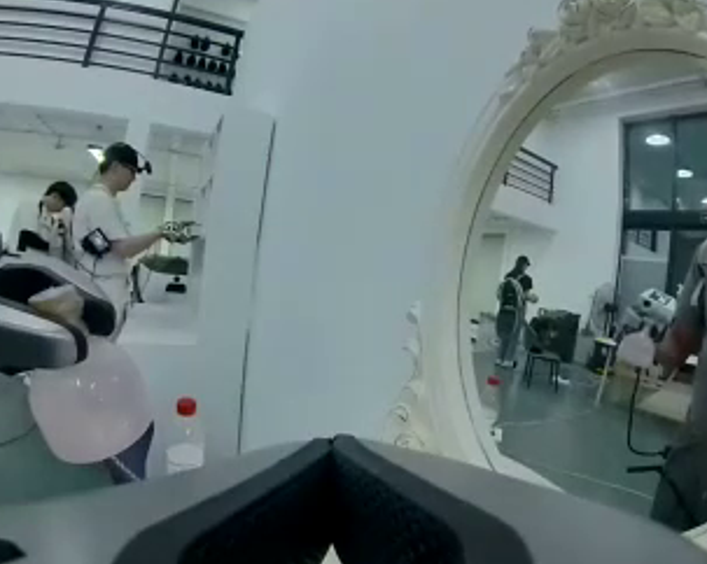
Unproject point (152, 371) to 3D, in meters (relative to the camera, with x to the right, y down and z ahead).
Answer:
(-0.936, 0.427, 1.499)

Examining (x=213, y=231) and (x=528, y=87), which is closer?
(x=528, y=87)

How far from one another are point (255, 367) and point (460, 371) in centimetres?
120.0

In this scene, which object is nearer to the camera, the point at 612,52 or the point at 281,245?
the point at 612,52

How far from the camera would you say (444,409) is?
508 mm

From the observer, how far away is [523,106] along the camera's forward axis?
0.422 m

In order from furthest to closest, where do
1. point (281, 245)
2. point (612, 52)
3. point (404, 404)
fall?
point (281, 245), point (404, 404), point (612, 52)

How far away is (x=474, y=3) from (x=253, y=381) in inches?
61.28

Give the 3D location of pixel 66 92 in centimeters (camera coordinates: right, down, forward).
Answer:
(-275.9, -183.2, 257.3)

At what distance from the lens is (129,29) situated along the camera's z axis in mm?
2871

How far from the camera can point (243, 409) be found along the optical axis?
1.654m

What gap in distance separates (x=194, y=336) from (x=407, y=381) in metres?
1.343

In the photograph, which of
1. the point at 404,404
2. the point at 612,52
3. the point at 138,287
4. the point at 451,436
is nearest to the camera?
the point at 612,52

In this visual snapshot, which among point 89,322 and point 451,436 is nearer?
point 89,322

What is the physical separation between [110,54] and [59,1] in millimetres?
965

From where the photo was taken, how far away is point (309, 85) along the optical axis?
48.37 inches

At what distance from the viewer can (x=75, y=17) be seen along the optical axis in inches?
100.02

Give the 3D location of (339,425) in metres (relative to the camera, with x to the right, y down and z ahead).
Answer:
(-0.032, 0.345, 0.818)

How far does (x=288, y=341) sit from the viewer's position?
1191 mm

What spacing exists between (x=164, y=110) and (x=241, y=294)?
8.427 ft

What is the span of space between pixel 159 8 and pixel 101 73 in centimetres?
116.8

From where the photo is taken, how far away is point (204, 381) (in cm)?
161.5

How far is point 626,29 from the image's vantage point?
11.06 inches
